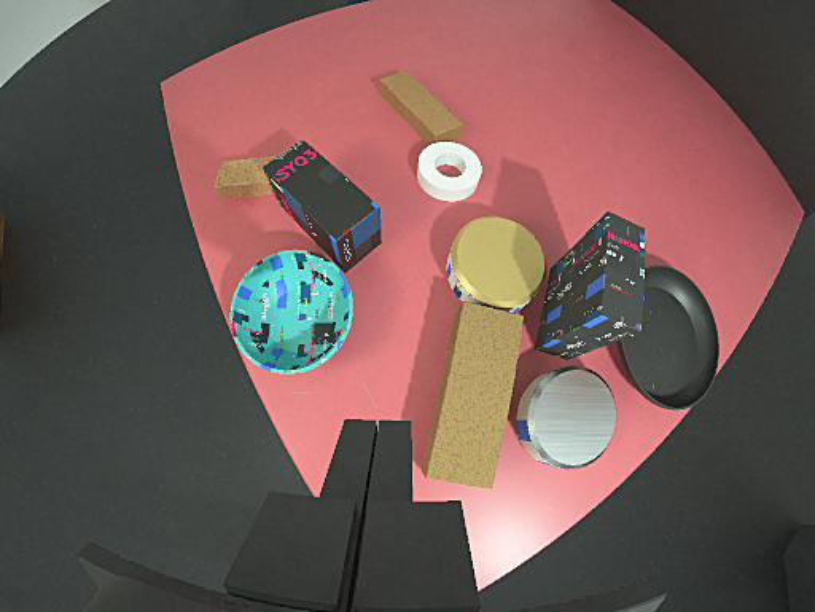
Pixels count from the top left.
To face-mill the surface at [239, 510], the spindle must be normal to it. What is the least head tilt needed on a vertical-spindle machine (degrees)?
0°
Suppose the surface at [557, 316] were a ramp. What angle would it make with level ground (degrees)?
90°
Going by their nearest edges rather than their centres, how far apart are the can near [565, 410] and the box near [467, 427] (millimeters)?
19mm
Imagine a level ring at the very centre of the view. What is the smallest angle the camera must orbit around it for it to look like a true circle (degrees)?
17°
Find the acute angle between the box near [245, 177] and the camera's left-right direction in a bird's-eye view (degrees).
1°
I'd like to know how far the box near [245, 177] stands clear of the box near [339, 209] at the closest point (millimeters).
7mm
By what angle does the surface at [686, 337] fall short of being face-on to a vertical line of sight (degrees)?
1°
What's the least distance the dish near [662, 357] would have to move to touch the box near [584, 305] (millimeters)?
35mm
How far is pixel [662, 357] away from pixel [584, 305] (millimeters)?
169mm
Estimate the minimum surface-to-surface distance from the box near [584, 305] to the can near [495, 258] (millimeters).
13mm
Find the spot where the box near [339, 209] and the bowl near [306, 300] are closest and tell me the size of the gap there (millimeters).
8mm
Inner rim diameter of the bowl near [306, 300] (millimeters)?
94mm
